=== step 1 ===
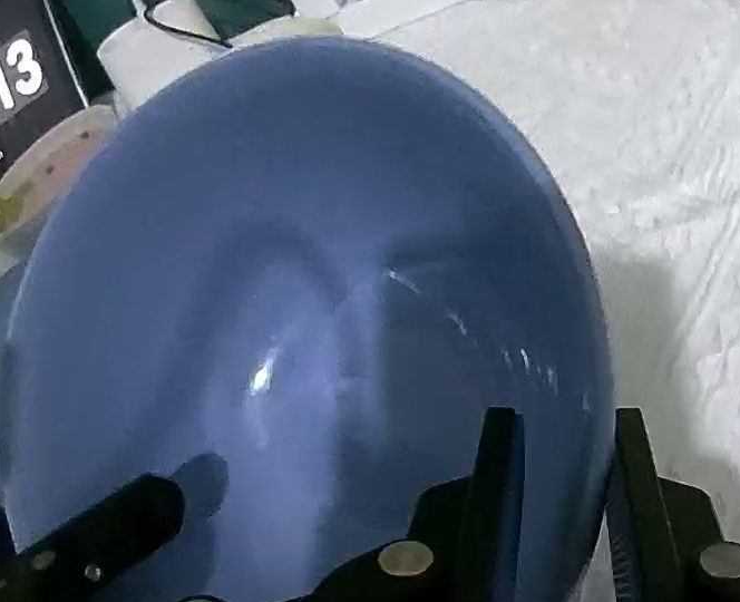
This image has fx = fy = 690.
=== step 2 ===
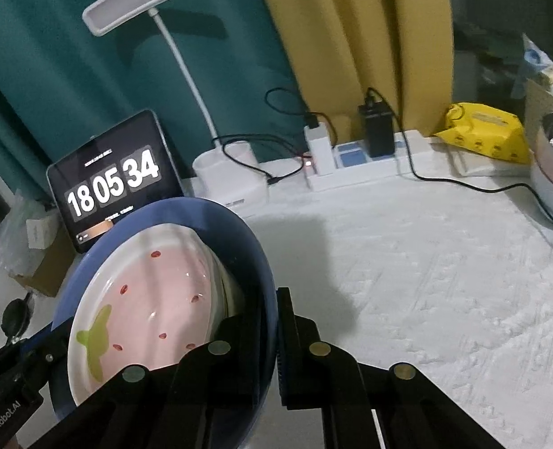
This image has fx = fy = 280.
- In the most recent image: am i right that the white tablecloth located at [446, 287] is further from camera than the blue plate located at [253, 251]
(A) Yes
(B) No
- (A) Yes
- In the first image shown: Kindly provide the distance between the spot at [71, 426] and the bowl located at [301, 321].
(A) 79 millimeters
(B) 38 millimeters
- (A) 79 millimeters
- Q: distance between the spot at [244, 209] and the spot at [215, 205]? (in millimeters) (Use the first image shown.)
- 9 millimeters.
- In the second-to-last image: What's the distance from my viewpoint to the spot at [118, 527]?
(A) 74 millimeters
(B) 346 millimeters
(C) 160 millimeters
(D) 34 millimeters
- (C) 160 millimeters
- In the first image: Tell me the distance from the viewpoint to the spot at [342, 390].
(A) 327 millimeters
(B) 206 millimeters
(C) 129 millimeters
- (B) 206 millimeters
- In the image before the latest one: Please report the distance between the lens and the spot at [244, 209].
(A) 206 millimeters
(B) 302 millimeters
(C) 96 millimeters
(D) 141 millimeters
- (A) 206 millimeters
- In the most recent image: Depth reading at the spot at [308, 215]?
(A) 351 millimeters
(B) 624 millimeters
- (A) 351 millimeters
